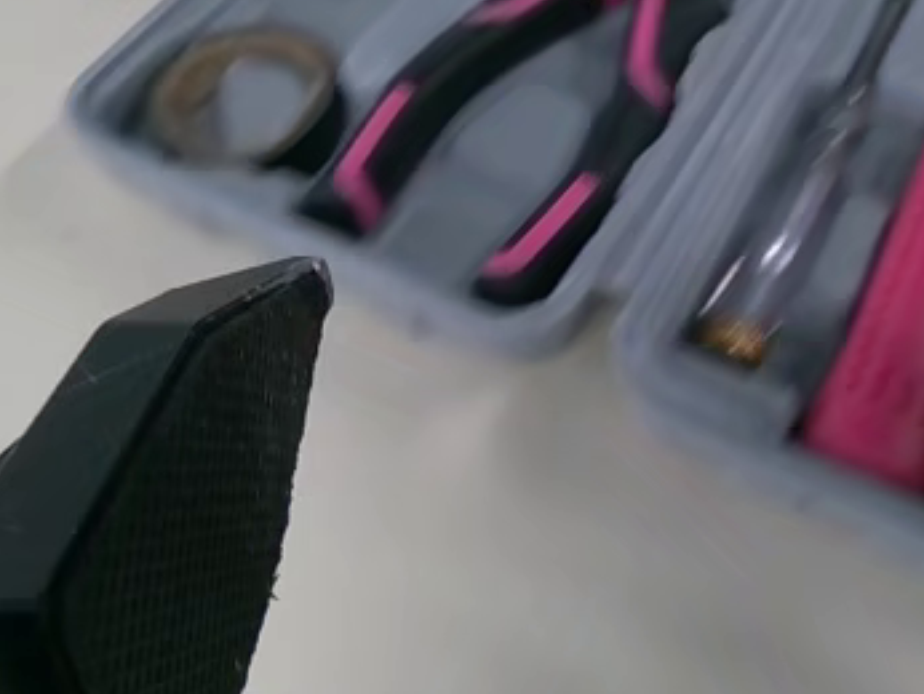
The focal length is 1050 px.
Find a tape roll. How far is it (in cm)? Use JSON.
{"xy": [249, 94], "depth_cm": 23.5}
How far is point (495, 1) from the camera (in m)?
0.24
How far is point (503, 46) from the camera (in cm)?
24.0
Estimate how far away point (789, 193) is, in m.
0.22
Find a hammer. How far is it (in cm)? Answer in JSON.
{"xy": [877, 420], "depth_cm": 18.3}
